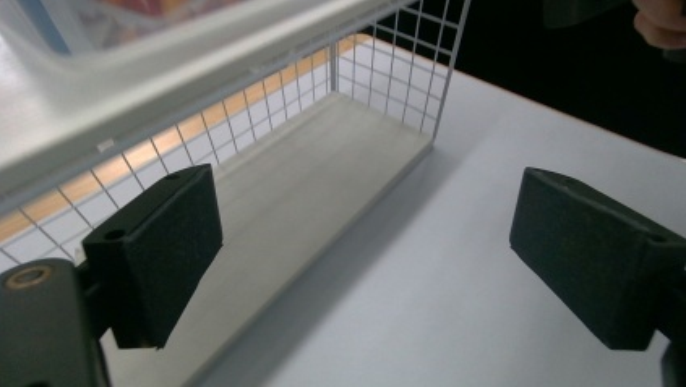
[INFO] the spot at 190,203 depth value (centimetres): 8
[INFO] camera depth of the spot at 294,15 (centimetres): 18
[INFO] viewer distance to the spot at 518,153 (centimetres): 41
